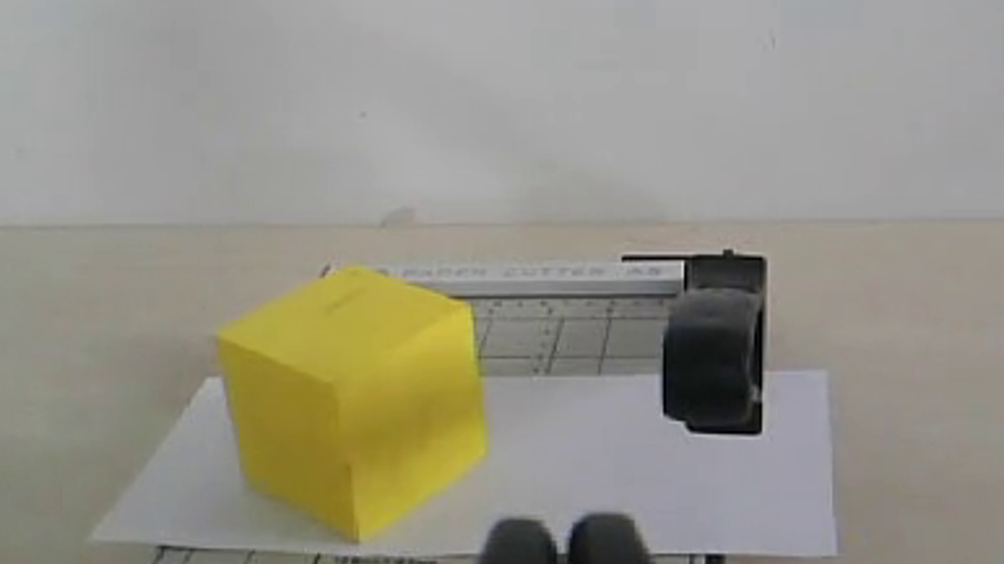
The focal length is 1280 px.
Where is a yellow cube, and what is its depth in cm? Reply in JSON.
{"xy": [355, 396], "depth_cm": 39.3}
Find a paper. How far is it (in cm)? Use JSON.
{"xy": [581, 443], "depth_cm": 45.4}
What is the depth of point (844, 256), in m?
0.659
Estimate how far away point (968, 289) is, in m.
0.614
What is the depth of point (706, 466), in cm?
43.5
